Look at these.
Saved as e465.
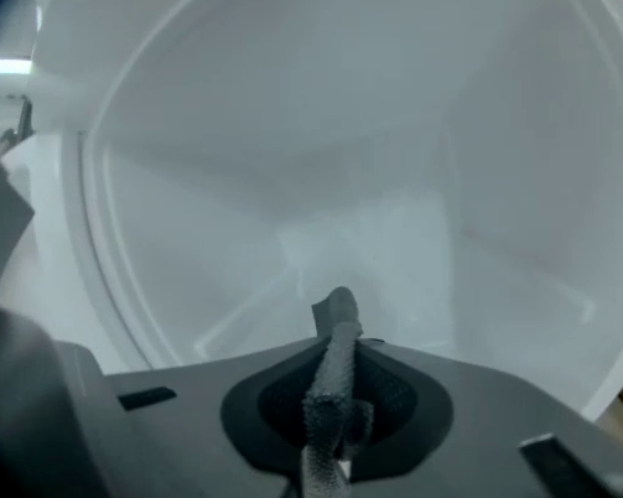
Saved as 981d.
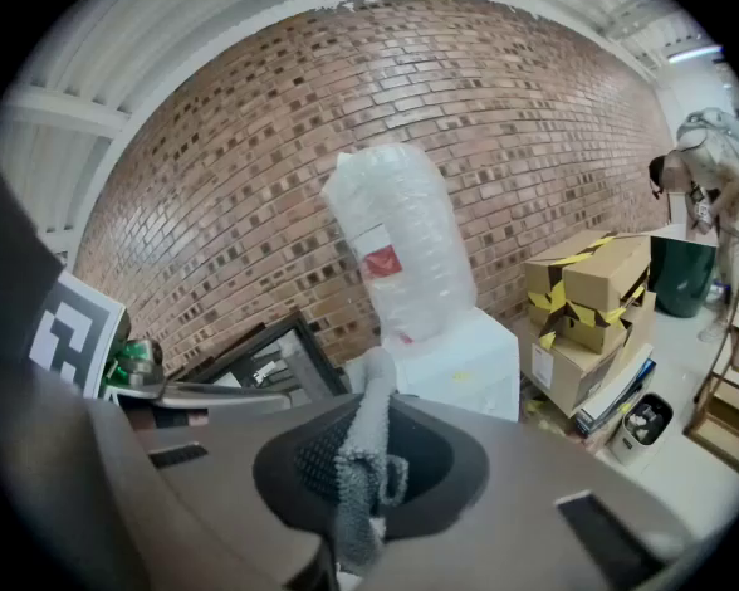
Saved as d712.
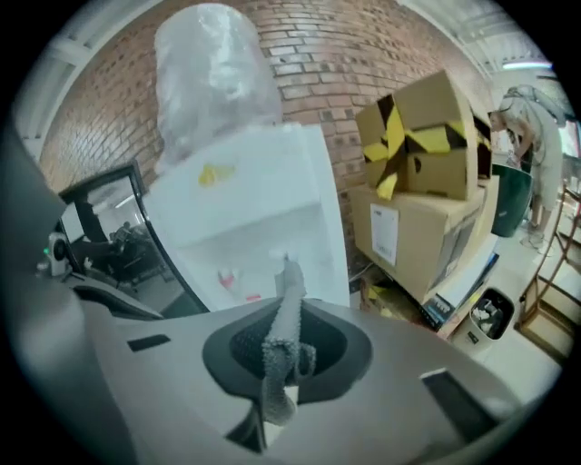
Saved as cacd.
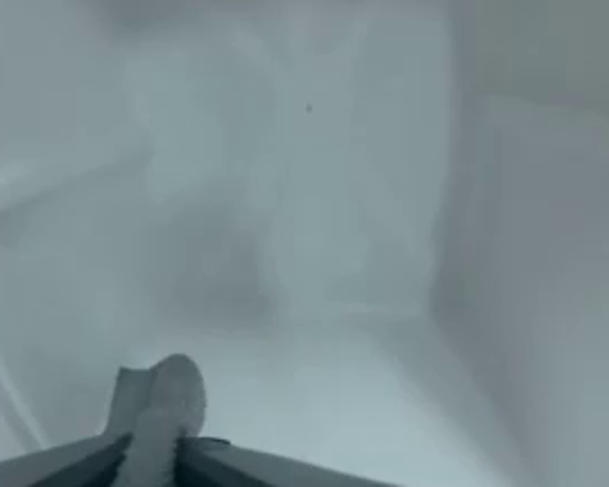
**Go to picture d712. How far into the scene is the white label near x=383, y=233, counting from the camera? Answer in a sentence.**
Looking through the camera, the white label near x=383, y=233 is about 32.4 centimetres away.

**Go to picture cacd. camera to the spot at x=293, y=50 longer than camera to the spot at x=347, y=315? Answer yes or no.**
No.

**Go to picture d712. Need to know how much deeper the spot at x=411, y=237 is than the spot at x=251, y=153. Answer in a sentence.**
The depth of the spot at x=411, y=237 exceeds that of the spot at x=251, y=153 by 7.9 centimetres.

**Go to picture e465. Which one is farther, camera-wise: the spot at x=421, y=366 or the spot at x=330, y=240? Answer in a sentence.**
In terms of distance to the camera, between the spot at x=421, y=366 and the spot at x=330, y=240 the larger belongs to the spot at x=330, y=240.

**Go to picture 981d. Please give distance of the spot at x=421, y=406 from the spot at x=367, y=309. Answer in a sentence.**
The segment joining the spot at x=421, y=406 and the spot at x=367, y=309 has a length of 64.5 centimetres.

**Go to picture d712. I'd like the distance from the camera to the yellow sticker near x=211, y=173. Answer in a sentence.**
The estimated depth of the yellow sticker near x=211, y=173 from the camera is 15.1 centimetres.

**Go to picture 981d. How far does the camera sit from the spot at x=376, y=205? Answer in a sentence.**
The depth of the spot at x=376, y=205 is 33.3 centimetres.

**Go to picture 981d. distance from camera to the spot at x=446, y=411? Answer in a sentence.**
Along the camera's viewing axis, the spot at x=446, y=411 is 7.4 centimetres out.

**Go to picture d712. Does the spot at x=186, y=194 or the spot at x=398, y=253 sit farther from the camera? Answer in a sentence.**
In terms of distance to the camera, between the spot at x=186, y=194 and the spot at x=398, y=253 the larger belongs to the spot at x=398, y=253.

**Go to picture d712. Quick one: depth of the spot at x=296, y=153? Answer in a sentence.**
Along the camera's viewing axis, the spot at x=296, y=153 is 16.1 centimetres out.

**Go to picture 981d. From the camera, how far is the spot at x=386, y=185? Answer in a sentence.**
Relative to the camera, the spot at x=386, y=185 sits at a depth of 31.7 centimetres.

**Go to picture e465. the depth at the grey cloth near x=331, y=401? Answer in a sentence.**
Along the camera's viewing axis, the grey cloth near x=331, y=401 is 6.5 centimetres out.

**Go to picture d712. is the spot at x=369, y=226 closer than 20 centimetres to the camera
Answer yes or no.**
No.

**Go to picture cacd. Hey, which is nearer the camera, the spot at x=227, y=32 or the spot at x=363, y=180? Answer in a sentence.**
Between the spot at x=363, y=180 and the spot at x=227, y=32, the nearer to the camera turns out to be the spot at x=227, y=32.

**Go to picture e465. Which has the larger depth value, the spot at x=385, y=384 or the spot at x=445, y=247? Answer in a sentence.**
Of the pair the spot at x=385, y=384 and the spot at x=445, y=247, the one farther out is the spot at x=445, y=247.

